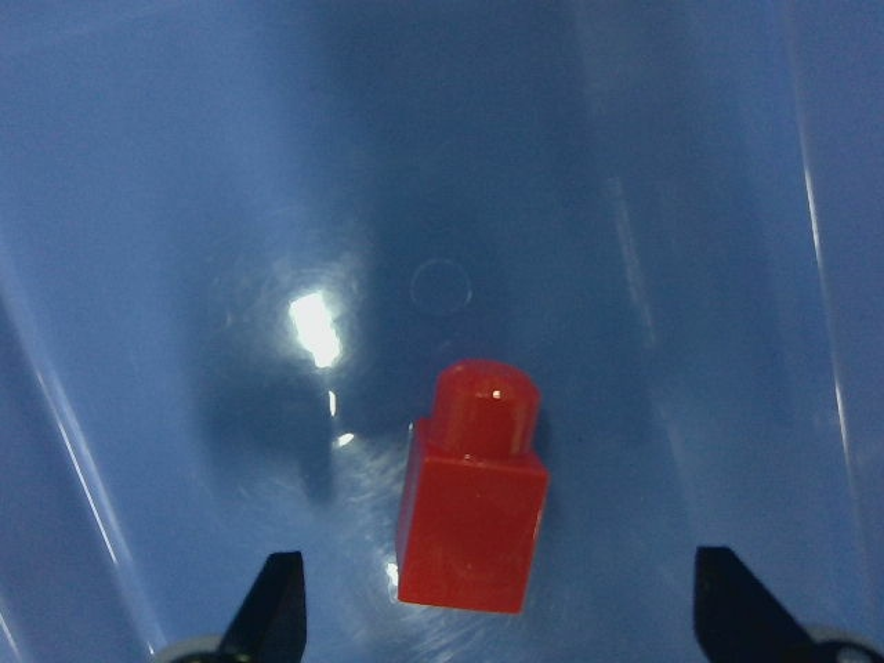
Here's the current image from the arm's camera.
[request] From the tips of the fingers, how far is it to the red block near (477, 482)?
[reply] 2.6 centimetres away.
